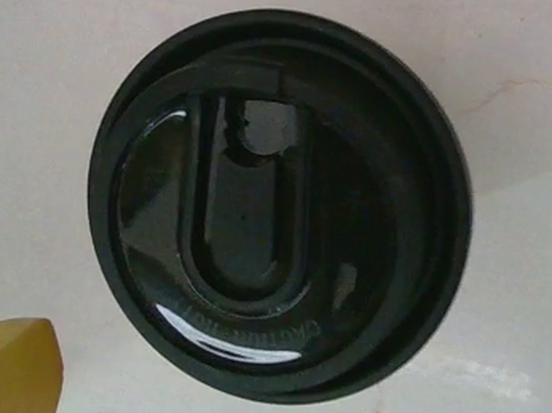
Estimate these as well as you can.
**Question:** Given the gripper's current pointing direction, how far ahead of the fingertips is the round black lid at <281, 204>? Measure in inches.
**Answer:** ~1.4 inches

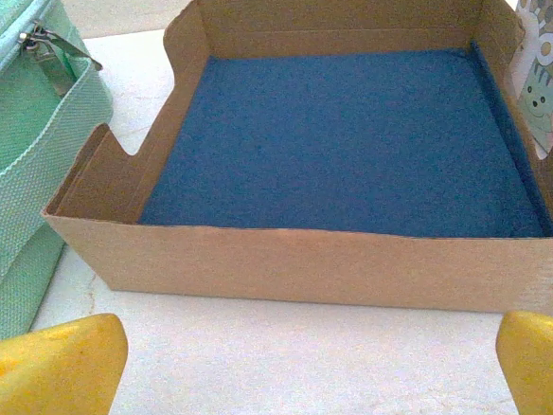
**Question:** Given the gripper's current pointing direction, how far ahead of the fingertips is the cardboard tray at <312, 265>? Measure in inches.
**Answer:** ~1.6 inches

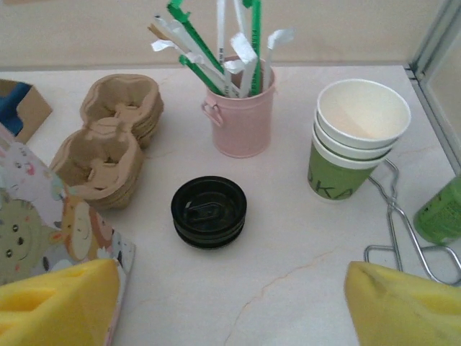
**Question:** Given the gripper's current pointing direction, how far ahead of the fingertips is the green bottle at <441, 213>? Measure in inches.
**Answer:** ~7.3 inches

